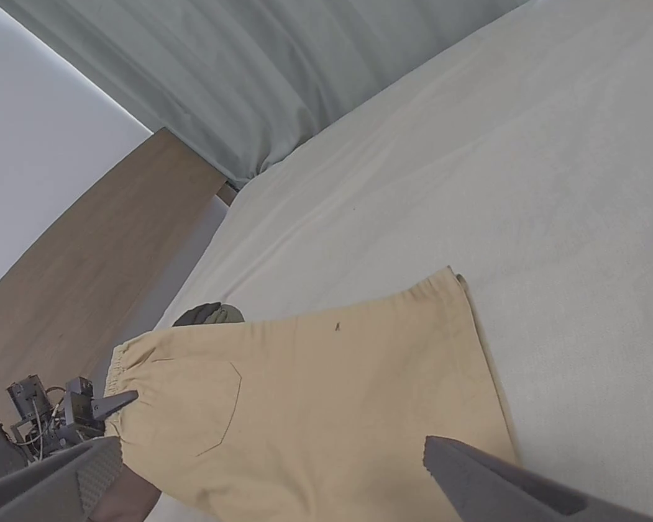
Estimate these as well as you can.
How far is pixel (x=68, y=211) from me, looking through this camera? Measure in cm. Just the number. 87.4
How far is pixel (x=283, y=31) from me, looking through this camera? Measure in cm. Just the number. 100.9
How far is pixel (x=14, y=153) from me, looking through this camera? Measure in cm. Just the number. 80.9
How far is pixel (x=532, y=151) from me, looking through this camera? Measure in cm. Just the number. 35.7
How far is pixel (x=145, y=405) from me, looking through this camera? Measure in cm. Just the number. 30.4
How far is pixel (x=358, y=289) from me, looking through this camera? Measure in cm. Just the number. 41.1
